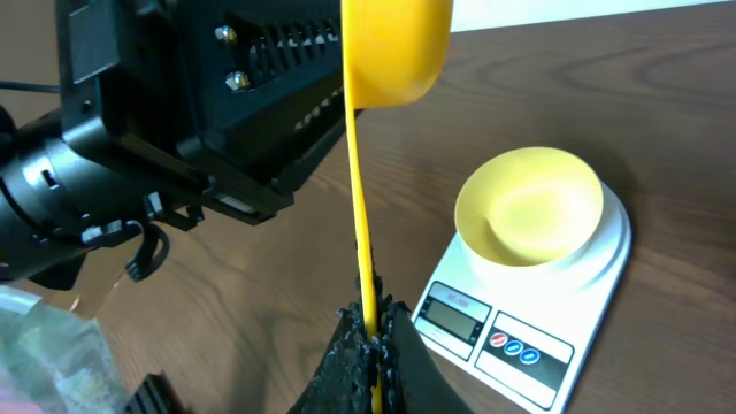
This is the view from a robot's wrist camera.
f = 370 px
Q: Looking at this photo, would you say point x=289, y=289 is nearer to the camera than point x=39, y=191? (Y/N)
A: N
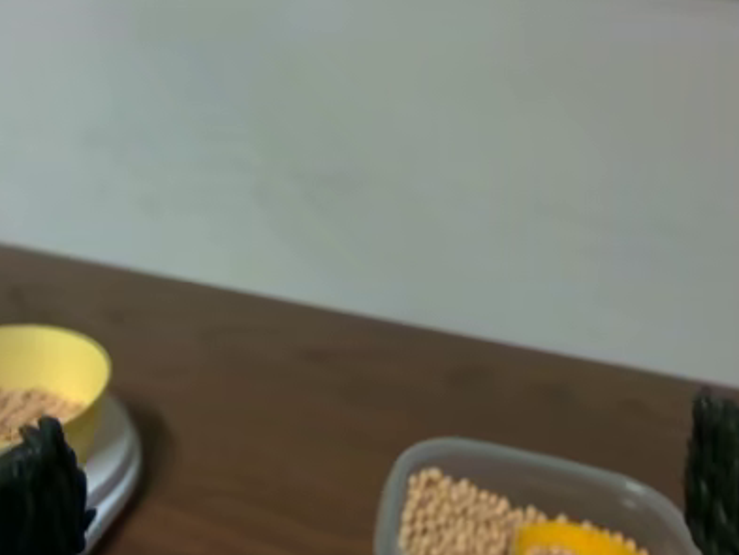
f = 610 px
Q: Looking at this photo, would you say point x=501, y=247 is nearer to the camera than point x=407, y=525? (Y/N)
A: N
